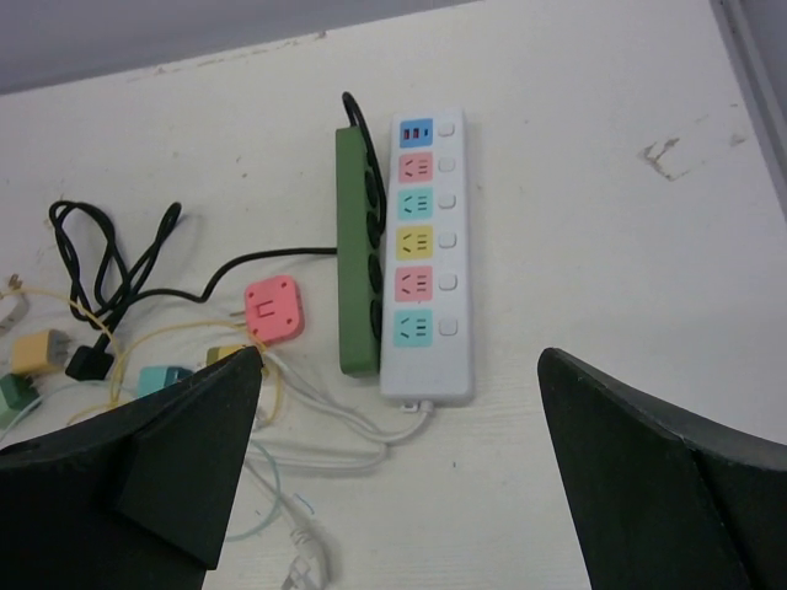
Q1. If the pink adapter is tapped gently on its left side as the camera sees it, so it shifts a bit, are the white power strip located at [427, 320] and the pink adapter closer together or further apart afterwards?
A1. closer together

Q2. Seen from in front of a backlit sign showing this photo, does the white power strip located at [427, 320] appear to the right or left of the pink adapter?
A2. right

